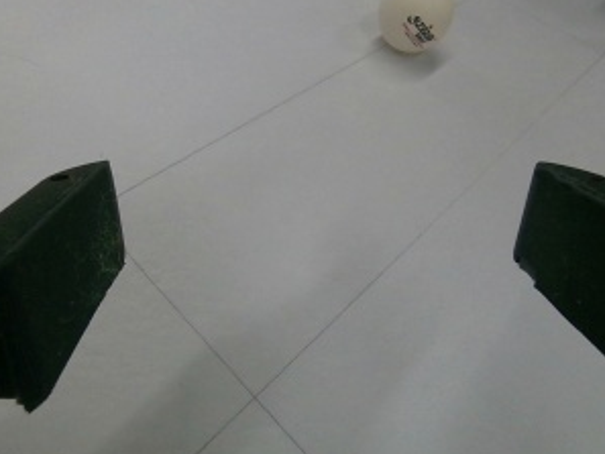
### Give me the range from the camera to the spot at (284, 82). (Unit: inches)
8.8 inches.

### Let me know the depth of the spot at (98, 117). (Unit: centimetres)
Maybe 19.2 centimetres.

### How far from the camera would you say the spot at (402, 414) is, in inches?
Roughly 5.4 inches.

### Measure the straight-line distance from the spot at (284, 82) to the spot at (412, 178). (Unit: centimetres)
Looks like 8.2 centimetres.

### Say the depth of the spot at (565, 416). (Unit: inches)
Roughly 5.7 inches.

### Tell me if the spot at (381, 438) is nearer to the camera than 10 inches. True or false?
true

